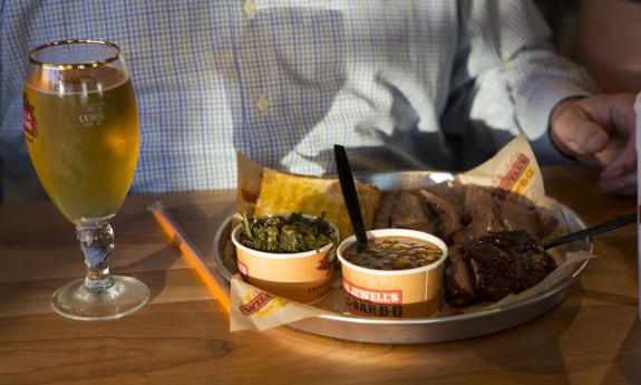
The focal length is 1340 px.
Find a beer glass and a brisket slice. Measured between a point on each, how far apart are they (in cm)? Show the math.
Beer glass: at (86, 161), depth ≈ 88.9 cm
Brisket slice: at (494, 267), depth ≈ 90.4 cm
Gap in the image plane ≈ 28.1 cm
Depth gap = 90.4 - 88.9 = 1.5 cm
Total distance = sqrt(gap in the image plane^2 + depth gap^2) = sqrt(28.1^2 + 1.5^2) = 28.1 cm
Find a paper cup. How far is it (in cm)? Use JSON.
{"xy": [394, 282], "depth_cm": 87.1}
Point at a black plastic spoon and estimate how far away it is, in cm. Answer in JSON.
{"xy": [350, 195], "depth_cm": 95.3}
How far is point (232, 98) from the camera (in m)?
1.251
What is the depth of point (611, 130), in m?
1.188
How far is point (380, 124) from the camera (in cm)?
130.7
